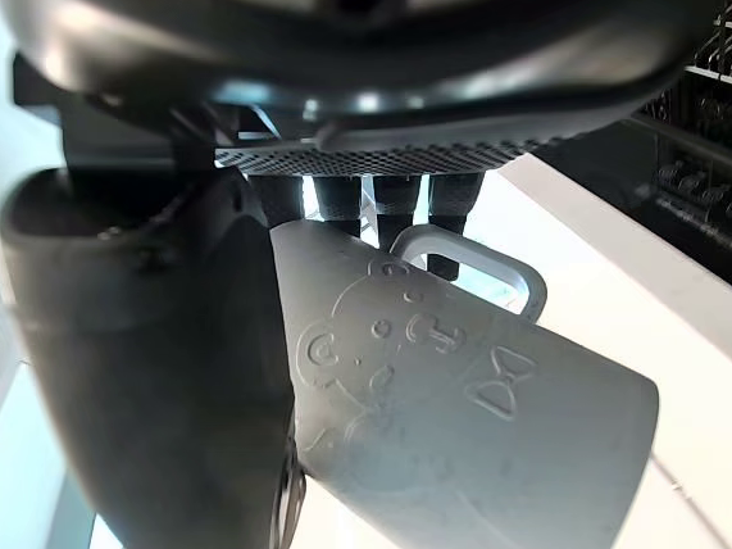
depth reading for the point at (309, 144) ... 65 mm
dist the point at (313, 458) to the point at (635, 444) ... 63 mm
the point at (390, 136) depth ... 56 mm
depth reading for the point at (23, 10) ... 43 mm
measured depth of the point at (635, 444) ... 70 mm
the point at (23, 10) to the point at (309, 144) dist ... 37 mm
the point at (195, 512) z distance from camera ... 60 mm
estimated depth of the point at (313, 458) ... 80 mm
